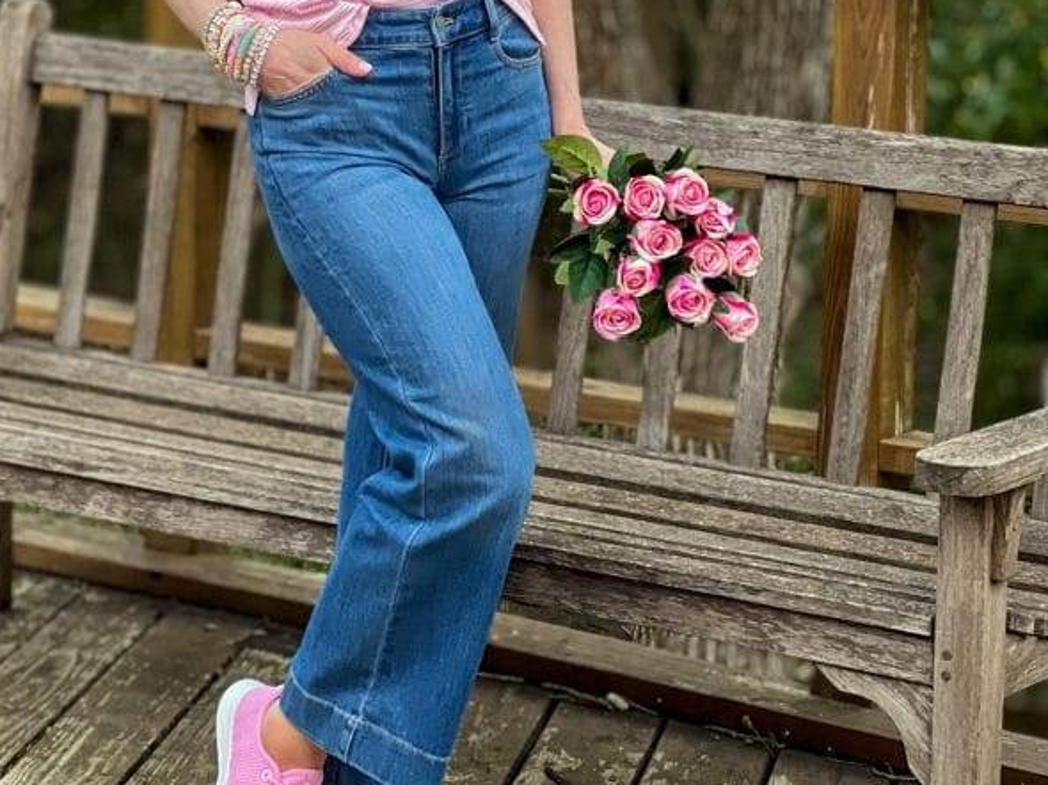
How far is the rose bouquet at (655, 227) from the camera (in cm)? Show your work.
Edge pixels: (549, 255), (762, 255)
Actual size ≈ 26.2 cm
Apparent size = 762 - 549 = 213 px
Focal length ≈ 2370 px
Depth = focal length * actual size / apparent size = 2370 * 26.2 / 213 = 291.5 cm
